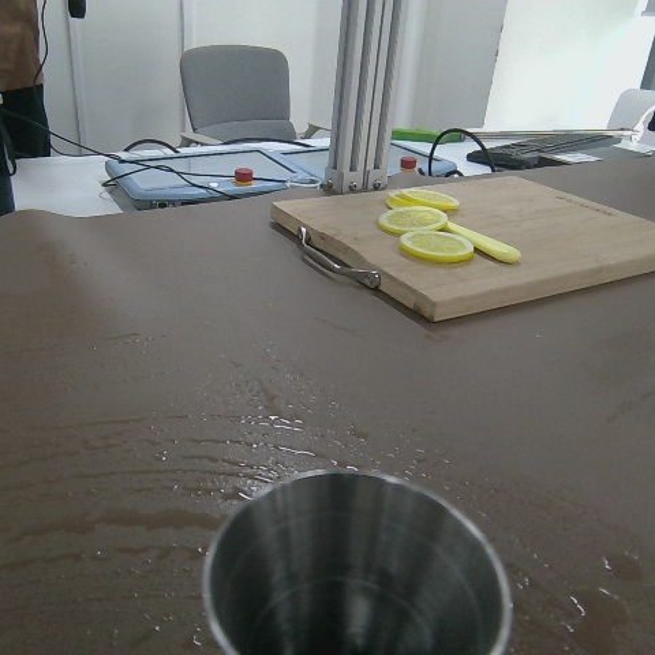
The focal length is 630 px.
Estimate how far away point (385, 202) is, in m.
0.62
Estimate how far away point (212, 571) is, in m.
0.18
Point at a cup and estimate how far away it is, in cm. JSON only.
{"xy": [341, 562], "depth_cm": 20.0}
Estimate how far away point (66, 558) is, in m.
0.24
